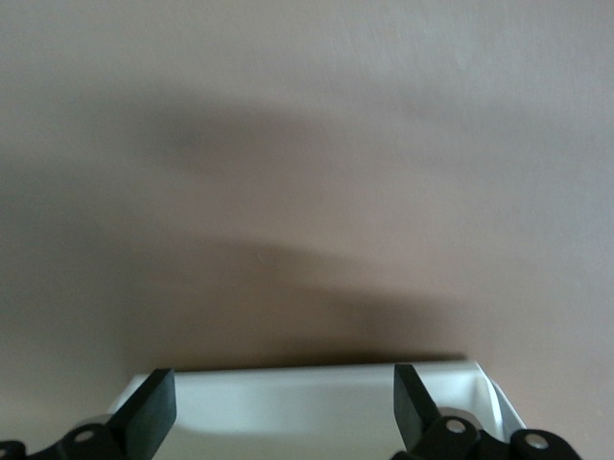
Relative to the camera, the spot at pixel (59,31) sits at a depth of 200 mm.
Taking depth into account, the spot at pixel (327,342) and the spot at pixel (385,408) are 62 mm apart.
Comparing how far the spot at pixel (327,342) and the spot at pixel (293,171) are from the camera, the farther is the spot at pixel (327,342).
